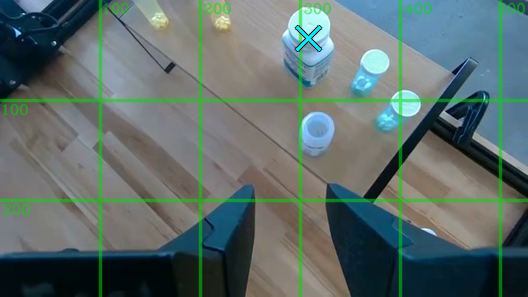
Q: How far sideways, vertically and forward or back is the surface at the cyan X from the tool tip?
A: Right by 0.025 m, up by 0.066 m and forward by 0.172 m
